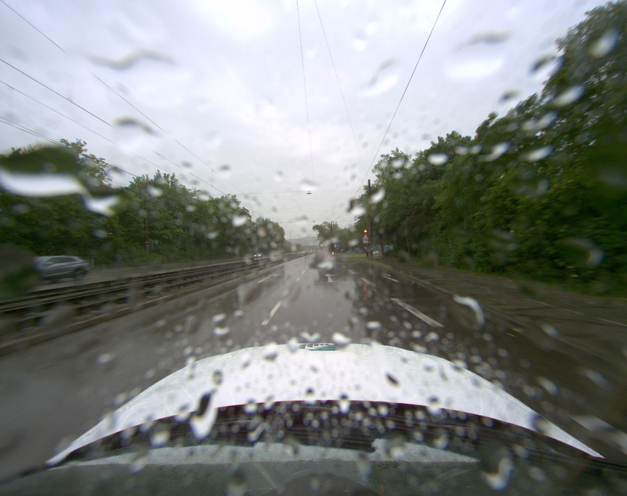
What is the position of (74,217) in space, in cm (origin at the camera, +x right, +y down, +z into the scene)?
(-2322, -294, 2431)

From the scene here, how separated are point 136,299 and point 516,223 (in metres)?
13.7

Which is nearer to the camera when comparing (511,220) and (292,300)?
(292,300)

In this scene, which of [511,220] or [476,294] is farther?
[511,220]

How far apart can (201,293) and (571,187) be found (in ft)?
45.1

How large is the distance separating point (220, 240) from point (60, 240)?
39.3 meters

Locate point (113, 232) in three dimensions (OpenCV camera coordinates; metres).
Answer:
(-23.59, -1.85, 29.49)

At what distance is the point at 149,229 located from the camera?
41.2 meters

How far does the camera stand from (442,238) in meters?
19.8

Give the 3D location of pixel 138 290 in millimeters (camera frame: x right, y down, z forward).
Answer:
(-6989, 1680, 9928)

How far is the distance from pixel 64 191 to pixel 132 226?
25.8ft

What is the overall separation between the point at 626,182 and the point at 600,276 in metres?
2.90

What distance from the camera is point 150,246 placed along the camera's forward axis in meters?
39.7

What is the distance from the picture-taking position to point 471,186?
1372 cm

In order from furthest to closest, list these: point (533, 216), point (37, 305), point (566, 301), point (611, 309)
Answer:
point (533, 216) > point (37, 305) > point (566, 301) > point (611, 309)

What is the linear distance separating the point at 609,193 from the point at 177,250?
164 feet

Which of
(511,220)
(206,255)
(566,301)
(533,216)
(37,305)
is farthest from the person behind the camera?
(206,255)

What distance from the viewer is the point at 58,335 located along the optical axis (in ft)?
14.9

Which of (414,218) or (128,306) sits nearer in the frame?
(128,306)

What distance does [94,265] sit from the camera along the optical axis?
679 inches

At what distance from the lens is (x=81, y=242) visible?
2616 cm

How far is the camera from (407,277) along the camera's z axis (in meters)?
14.2

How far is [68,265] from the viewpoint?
1542 cm
